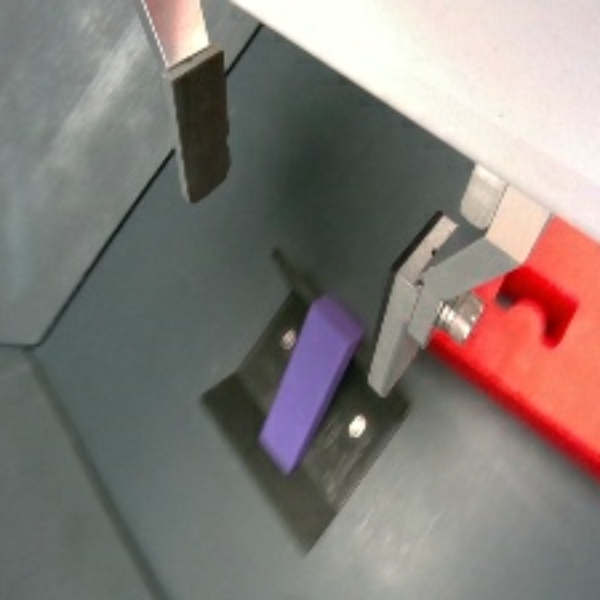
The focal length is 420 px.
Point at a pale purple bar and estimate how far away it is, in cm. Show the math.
Position in the image: (329, 340)
Edge pixels: (286, 375), (330, 396)
Size in pixels = sqrt((330 - 286)^2 + (396 - 375)^2) = 49 px
Real size: about 3.3 cm
Distance from the camera = focal length * real size / size in pixels = 420 * 3.3 / 49 = 28.3 cm
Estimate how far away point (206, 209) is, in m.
0.394
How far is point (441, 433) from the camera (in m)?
0.310
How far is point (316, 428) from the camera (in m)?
0.302
